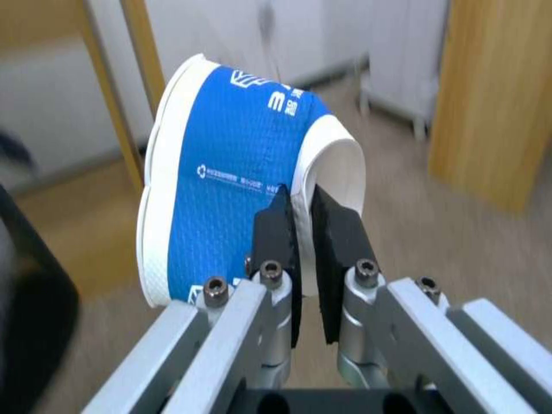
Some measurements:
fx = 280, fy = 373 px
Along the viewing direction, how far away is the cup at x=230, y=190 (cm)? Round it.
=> 14
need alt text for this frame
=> A robot gripper pinches the rim of a blue and white paper cup above a blurred indoor floor.
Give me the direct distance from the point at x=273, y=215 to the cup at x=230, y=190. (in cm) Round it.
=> 4
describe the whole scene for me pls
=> A gripper with black fingertips and silver metal linkages is holding a blue and white paper cup by its rim, with the cup tipped on its side. Behind it, out of focus, are a brownish floor, wood-toned panels and white furniture or wall surfaces. A dark blurry shape cuts into the left edge.
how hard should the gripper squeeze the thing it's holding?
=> Gently, paper crushes easily
